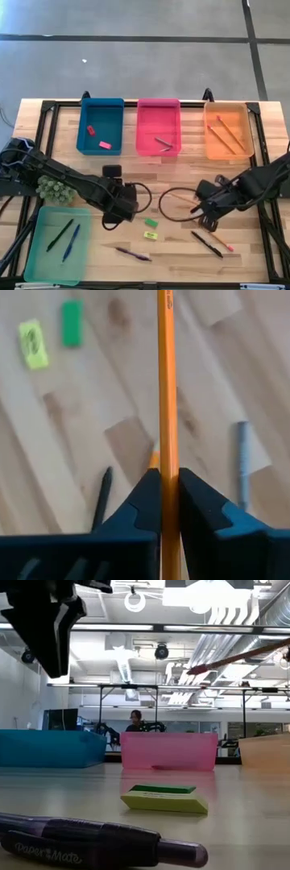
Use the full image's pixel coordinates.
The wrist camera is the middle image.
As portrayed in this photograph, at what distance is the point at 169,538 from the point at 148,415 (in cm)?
18.1

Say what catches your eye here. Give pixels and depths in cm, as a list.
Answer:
- orange pencil (164, 386): 9.6 cm
- grey stick (243, 464): 24.7 cm

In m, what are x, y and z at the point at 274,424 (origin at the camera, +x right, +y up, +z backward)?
(0.122, 0.010, -0.243)

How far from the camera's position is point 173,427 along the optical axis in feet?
0.315

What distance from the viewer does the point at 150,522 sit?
0.063 meters

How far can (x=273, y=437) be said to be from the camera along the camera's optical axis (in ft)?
0.798

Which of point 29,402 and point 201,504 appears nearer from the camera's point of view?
point 201,504

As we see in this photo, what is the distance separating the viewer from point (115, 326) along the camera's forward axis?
266mm

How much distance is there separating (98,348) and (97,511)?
0.166 metres

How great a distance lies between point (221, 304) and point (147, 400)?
0.116 m

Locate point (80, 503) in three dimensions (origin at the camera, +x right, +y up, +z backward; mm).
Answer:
(-66, -71, -269)

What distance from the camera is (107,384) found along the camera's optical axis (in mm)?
266

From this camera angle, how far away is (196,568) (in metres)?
0.071

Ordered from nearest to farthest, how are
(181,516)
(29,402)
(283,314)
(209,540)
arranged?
(209,540), (181,516), (283,314), (29,402)

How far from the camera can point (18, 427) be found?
0.280m

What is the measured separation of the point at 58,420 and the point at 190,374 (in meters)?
0.143

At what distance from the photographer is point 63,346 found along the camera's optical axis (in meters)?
0.273

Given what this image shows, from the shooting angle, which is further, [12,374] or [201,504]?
[12,374]
